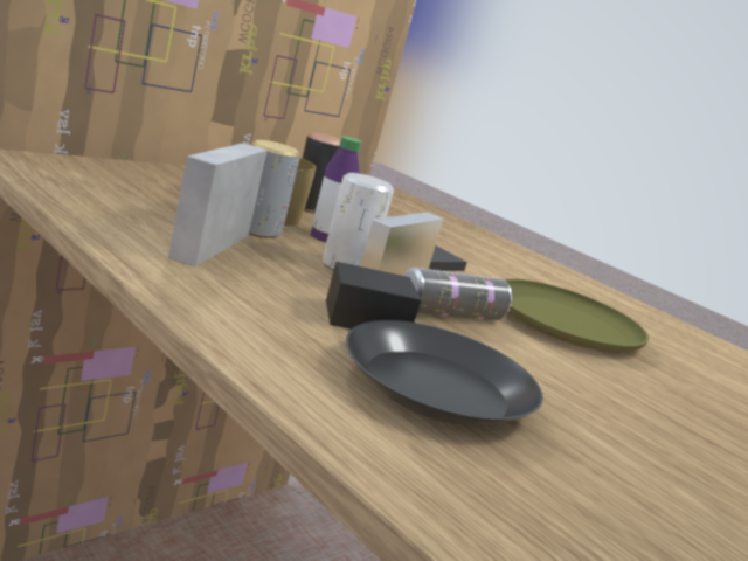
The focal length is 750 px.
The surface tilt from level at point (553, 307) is 0°.
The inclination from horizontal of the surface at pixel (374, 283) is 1°.
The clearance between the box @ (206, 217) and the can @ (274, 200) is 6 millimetres.
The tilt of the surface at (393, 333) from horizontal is 41°.
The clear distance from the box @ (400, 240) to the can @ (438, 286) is 22 millimetres.
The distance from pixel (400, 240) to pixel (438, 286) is 81 millimetres.
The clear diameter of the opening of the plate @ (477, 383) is 187 millimetres.
